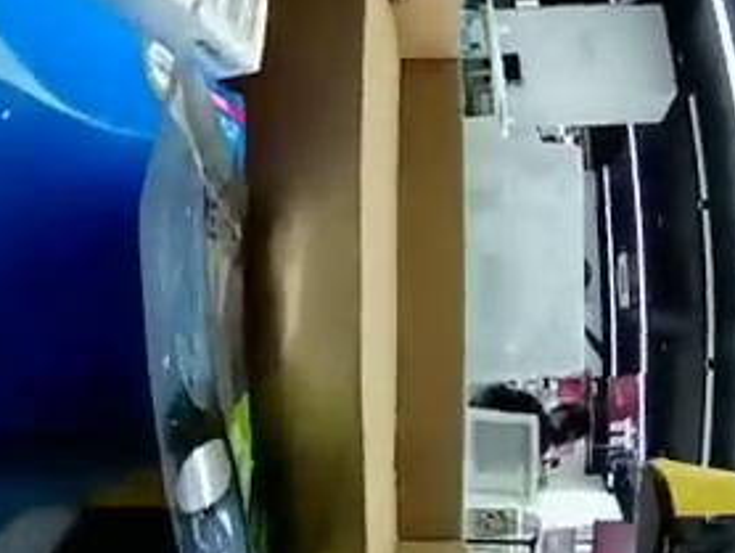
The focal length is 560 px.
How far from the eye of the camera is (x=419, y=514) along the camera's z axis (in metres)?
0.312

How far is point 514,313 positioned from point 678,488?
96.1 centimetres

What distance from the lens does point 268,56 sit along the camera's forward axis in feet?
0.593

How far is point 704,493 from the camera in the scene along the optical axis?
0.305 feet

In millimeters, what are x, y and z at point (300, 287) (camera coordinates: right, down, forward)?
(-21, 3, 174)

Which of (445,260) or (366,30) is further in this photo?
(445,260)

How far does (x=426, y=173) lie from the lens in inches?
12.80

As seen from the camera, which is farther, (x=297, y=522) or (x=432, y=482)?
(x=432, y=482)

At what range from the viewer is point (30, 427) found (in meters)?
0.097

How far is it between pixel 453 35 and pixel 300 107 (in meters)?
0.167

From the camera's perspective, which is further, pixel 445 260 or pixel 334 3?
pixel 445 260

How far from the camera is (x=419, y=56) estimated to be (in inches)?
12.83

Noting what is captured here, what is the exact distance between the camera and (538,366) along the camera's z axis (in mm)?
1033

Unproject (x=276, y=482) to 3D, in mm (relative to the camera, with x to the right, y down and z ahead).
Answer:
(-30, 67, 170)

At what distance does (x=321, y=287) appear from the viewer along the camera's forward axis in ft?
0.569

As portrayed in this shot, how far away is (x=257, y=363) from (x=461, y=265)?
178mm

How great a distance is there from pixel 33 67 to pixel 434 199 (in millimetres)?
252

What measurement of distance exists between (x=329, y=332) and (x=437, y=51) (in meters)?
0.220

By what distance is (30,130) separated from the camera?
0.101 meters

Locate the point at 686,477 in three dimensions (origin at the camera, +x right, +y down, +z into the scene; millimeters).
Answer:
(67, 46, 101)

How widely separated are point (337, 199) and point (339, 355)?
0.049 meters
